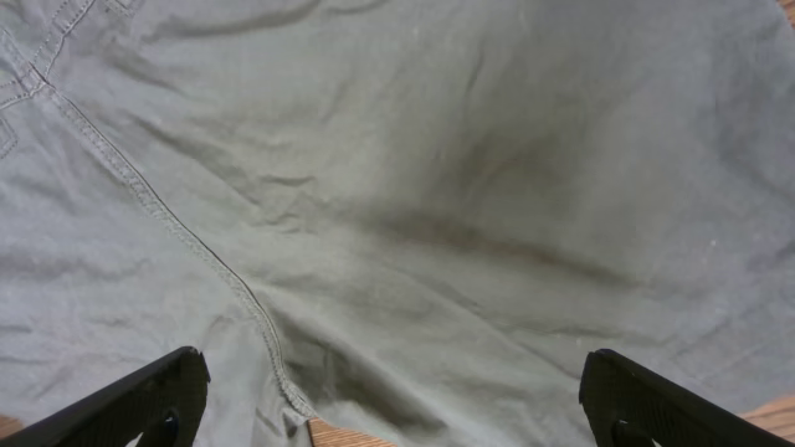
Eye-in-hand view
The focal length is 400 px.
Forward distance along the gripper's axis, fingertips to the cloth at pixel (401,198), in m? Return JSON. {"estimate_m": 0.144}
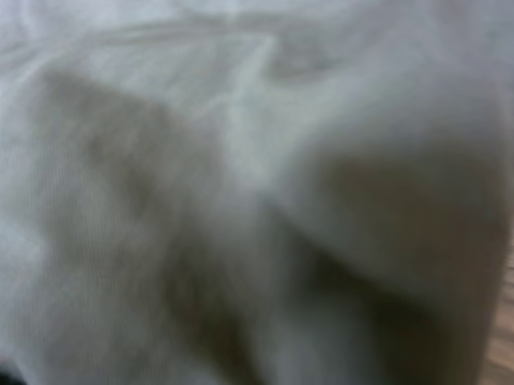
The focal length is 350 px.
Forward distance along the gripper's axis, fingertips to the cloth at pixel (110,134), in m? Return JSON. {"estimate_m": 0.049}
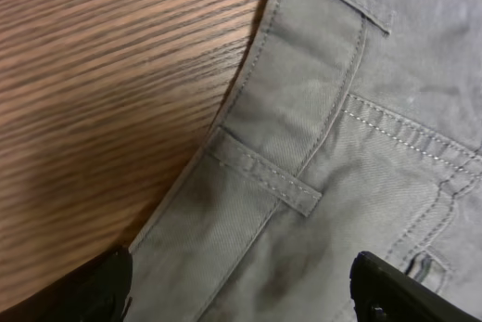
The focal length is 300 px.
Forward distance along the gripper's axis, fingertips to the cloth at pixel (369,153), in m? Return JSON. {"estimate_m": 0.050}
